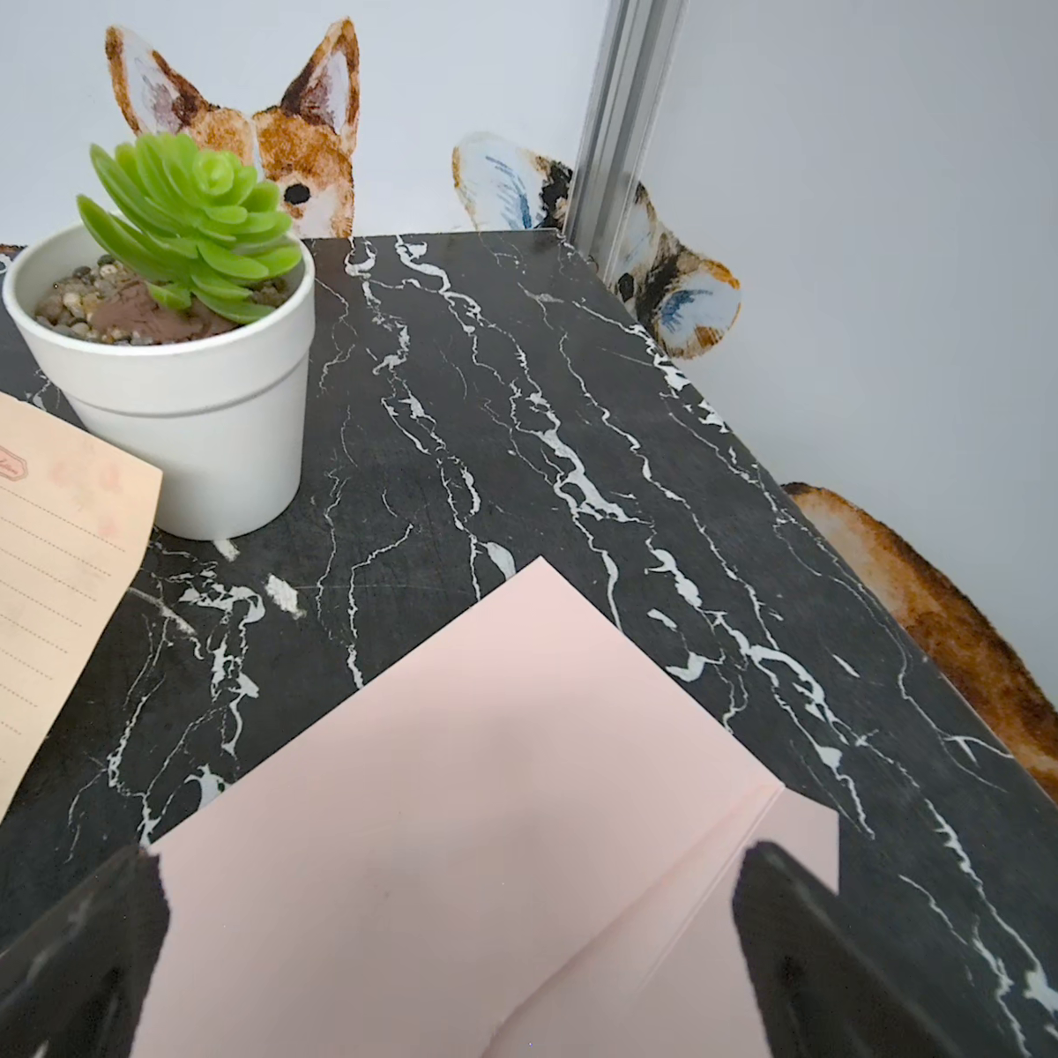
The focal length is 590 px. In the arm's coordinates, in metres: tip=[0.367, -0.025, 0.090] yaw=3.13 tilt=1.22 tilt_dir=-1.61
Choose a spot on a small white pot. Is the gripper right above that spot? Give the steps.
Small white pot: pixel (197, 406)
Going straight down, the gripper lands at: (429, 969)
Error right in the picture: about -0.077 m
Error up in the picture: about 0.118 m
Picture right, in the arm's axes = (cos(yaw), sin(yaw)) = (cos(3.13), sin(3.13)) = (-1.000, 0.012)
Picture up, in the arm's axes = (-sin(yaw), cos(yaw)) = (-0.012, -1.000)
Move = error right * picture right + error up * picture up = -0.077 * (-1.000, 0.012) + 0.118 * (-0.012, -1.000) = (0.076, -0.119) m
New position = tip + move = (0.367, -0.025) + (0.076, -0.119) = (0.443, -0.144) m
Distance to move = sqrt(0.076^2 + (-0.119)^2) = 0.141 m
Lined up (within 0.02 m)? 0.141 >= 0.02, so no
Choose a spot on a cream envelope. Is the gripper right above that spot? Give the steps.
Cream envelope: pixel (455, 879)
Going straight down, the gripper lands at: (429, 969)
Error right in the picture: about 0.007 m
Error up in the picture: about 0.019 m
Picture right, in the arm's axes = (cos(yaw), sin(yaw)) = (cos(3.13), sin(3.13)) = (-1.000, 0.012)
Picture up, in the arm's axes = (-sin(yaw), cos(yaw)) = (-0.012, -1.000)
Move = error right * picture right + error up * picture up = 0.007 * (-1.000, 0.012) + 0.019 * (-0.012, -1.000) = (-0.007, -0.019) m
New position = tip + move = (0.367, -0.025) + (-0.007, -0.019) = (0.360, -0.044) m
Distance to move = sqrt((-0.007)^2 + (-0.019)^2) = 0.02025 m
Lined up (within 0.02 m)? 0.02025 >= 0.02, so no
